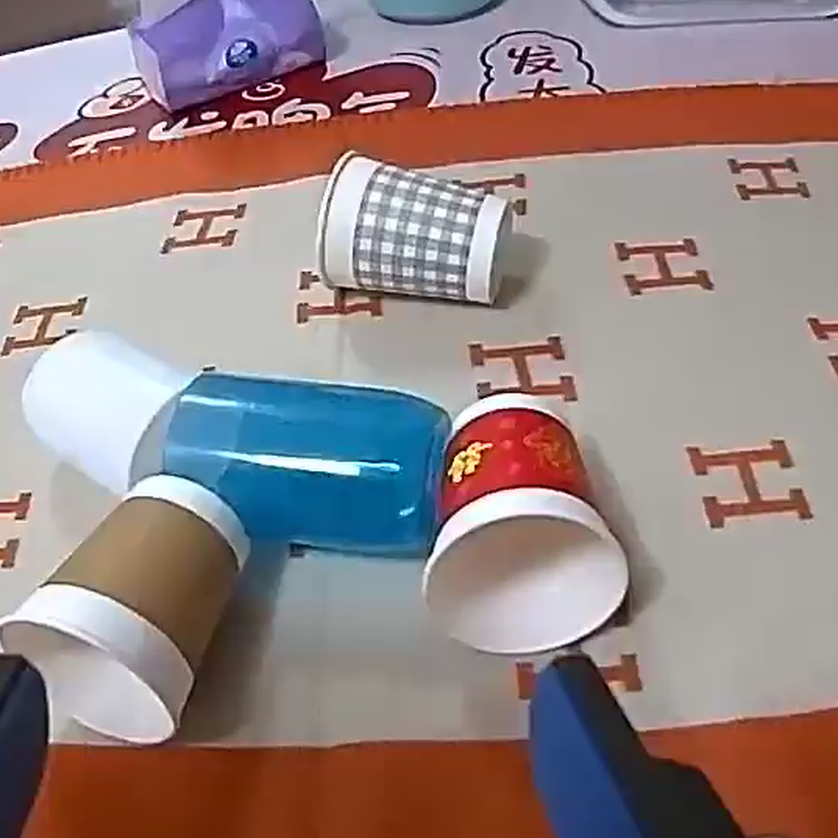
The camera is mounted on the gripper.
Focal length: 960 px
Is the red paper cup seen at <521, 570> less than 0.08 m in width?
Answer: Yes
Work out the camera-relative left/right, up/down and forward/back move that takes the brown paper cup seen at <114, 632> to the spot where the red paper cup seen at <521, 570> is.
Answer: Right: 0.139 m, up: 0.018 m, forward: 0.018 m
